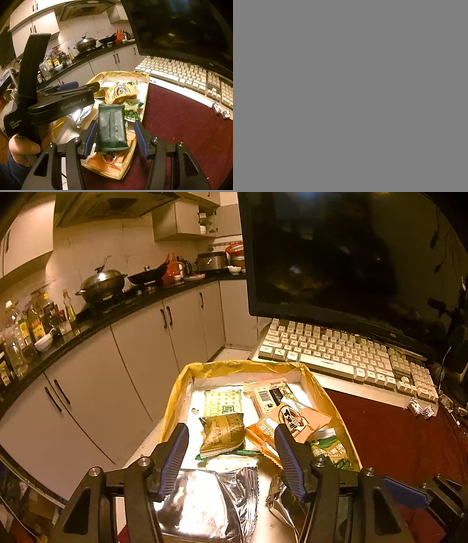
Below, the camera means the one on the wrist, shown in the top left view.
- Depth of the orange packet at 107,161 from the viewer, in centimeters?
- 12.6 centimeters
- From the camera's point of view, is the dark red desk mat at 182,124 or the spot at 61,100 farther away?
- the dark red desk mat at 182,124
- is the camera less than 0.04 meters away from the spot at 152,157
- no
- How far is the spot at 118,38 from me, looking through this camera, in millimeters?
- 1283 millimeters
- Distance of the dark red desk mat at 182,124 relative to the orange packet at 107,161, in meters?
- 0.167 meters
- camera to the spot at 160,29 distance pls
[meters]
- 0.247 meters
